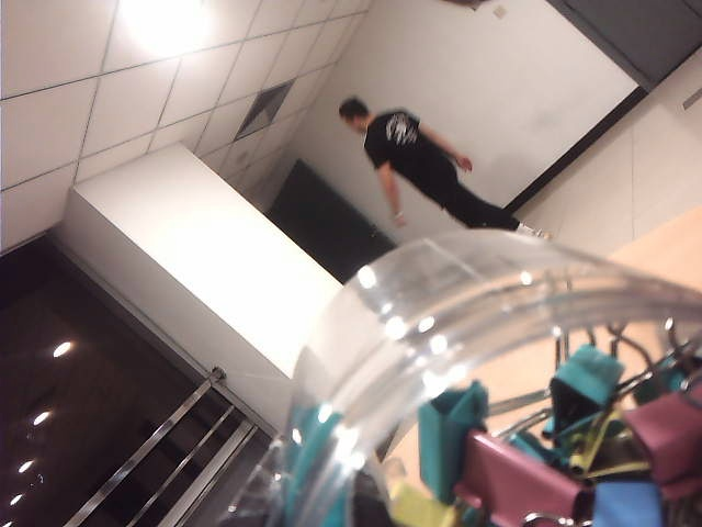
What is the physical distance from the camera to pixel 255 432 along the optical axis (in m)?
3.226

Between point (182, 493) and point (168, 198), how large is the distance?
1.672 metres

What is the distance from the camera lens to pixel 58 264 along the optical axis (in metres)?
3.013

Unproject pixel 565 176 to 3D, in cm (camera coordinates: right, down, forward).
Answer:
(177.5, -76.6, 432.8)

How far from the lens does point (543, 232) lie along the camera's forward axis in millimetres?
3737

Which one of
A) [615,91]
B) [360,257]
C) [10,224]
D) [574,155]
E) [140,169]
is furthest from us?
[360,257]

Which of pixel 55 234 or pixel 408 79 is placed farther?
pixel 408 79

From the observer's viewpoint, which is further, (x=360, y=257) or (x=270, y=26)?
(x=360, y=257)

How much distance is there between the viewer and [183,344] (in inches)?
117.73

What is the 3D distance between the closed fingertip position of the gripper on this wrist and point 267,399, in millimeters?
3096

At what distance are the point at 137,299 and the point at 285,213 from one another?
2204 mm

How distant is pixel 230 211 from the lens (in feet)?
9.877

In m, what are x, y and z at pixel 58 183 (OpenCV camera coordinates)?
(-1.405, -0.376, 2.332)

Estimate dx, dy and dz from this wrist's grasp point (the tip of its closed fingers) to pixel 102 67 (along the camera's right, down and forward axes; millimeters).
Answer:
(-1018, -824, 1900)

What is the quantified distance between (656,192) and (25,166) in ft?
9.865

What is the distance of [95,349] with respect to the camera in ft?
9.591

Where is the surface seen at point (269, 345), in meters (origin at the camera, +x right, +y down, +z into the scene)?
(-0.518, 0.458, 2.833)

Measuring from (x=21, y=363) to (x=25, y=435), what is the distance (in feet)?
1.241

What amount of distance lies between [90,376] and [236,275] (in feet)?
3.282

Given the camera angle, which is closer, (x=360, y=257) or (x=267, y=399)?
(x=267, y=399)

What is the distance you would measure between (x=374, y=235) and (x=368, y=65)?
4.980 ft

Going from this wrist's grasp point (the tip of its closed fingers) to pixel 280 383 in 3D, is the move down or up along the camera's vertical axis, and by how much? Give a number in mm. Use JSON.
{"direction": "down", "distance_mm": 654}

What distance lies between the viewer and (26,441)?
8.398 ft

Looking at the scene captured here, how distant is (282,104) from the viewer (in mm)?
3753

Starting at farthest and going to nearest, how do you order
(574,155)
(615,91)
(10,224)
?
(574,155)
(615,91)
(10,224)

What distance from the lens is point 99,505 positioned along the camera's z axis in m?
2.588

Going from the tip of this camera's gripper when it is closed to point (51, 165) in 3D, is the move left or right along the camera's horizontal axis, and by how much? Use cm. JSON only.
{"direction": "left", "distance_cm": 133.7}
